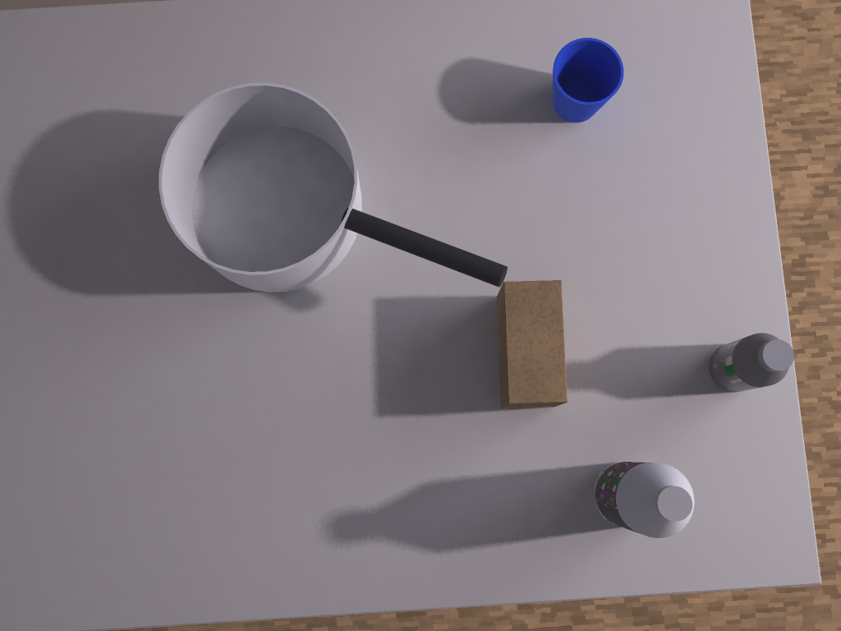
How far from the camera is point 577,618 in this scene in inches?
70.30

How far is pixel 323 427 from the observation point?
3.294 feet

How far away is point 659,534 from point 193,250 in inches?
20.56

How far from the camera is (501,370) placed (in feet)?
3.24

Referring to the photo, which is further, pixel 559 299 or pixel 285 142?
pixel 285 142

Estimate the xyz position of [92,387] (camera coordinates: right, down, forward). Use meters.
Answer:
(-0.360, 0.079, 1.011)

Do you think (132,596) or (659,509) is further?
(132,596)

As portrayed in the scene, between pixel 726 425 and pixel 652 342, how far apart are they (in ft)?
0.39

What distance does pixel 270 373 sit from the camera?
39.88 inches

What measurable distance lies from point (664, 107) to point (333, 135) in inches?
15.00

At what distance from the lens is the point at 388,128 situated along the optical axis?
41.52 inches

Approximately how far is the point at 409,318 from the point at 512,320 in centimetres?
14.0

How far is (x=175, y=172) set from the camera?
968 millimetres

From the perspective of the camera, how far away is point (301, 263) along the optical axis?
914 millimetres

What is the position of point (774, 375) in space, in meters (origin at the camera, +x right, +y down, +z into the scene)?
(0.346, 0.059, 0.904)

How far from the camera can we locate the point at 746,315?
102.1cm

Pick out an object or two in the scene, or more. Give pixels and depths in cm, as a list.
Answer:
- pot (278, 192): 103.9 cm
- bottle (645, 498): 82.6 cm

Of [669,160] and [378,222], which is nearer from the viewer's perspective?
[378,222]
